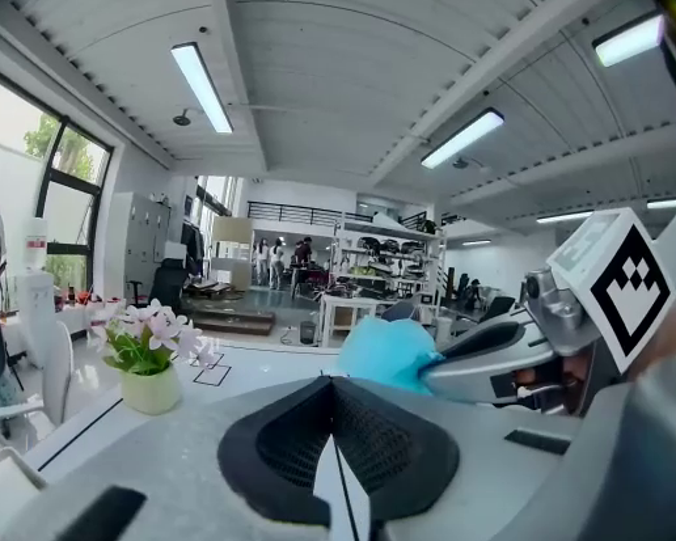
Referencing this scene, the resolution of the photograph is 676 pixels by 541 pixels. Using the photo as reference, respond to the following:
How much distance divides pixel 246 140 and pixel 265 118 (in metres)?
0.683

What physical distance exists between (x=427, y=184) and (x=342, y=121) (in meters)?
2.233

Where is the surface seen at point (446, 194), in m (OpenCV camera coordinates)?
(2.347, -1.663, 3.901)

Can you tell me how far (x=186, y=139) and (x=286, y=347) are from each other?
367.9 cm

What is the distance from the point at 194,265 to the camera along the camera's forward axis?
11.399 ft

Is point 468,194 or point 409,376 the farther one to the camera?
point 468,194

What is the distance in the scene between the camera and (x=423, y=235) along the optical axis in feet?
11.179

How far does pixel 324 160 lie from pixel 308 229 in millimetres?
2005

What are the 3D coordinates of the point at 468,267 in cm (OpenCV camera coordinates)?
(401.2, -11.0, 551.8)

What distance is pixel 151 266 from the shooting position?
7.586ft

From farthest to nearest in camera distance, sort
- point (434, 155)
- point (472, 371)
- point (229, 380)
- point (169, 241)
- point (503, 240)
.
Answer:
point (503, 240) → point (169, 241) → point (434, 155) → point (229, 380) → point (472, 371)

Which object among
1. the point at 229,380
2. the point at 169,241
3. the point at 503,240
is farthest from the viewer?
the point at 503,240

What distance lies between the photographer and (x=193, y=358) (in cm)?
46.5

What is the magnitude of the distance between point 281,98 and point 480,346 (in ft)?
8.846

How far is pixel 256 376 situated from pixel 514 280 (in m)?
6.596

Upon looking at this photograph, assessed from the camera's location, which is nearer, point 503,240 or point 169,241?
point 169,241

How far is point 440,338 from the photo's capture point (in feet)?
10.743

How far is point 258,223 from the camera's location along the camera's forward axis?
15.637ft

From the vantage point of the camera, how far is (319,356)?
24.83 inches

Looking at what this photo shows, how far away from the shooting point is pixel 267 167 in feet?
10.606

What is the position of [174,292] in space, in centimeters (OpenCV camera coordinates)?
(-208.9, 26.9, 208.2)

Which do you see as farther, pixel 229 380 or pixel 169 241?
pixel 169 241

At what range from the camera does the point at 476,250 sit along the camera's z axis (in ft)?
17.765
